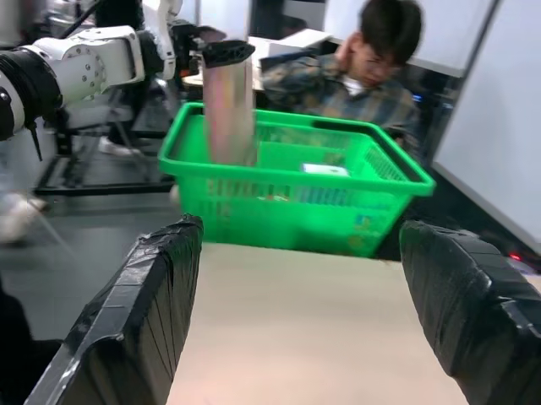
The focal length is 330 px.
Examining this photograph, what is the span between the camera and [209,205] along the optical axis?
0.524 metres

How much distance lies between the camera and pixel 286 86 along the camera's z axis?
1029mm

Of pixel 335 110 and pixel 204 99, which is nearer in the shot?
pixel 204 99

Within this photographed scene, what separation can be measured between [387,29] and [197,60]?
655 millimetres

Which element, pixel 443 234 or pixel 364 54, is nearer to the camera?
pixel 443 234

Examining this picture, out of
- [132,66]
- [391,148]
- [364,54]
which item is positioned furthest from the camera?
[364,54]

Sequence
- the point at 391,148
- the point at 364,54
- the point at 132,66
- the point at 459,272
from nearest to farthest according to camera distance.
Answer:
the point at 459,272 < the point at 132,66 < the point at 391,148 < the point at 364,54

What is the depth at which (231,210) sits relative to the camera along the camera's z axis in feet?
1.732

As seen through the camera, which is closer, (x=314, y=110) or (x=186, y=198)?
(x=186, y=198)

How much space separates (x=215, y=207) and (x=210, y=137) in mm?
110

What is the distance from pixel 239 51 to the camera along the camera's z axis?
0.433 meters

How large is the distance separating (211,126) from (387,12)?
0.653 m

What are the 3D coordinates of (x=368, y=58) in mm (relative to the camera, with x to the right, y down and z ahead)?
(284, -398, 923)

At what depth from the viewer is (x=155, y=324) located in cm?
6.4

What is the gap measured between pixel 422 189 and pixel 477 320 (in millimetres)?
461

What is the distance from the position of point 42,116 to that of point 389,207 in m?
0.461

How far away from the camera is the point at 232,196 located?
513 mm

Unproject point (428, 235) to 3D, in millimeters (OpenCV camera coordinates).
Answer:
(42, 9, 86)

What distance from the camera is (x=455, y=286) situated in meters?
0.072

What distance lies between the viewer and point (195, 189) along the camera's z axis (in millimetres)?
507

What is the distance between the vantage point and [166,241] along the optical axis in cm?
7.6

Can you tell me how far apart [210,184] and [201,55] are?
178 millimetres

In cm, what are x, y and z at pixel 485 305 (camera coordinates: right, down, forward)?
(4.1, 1.9, 6.2)
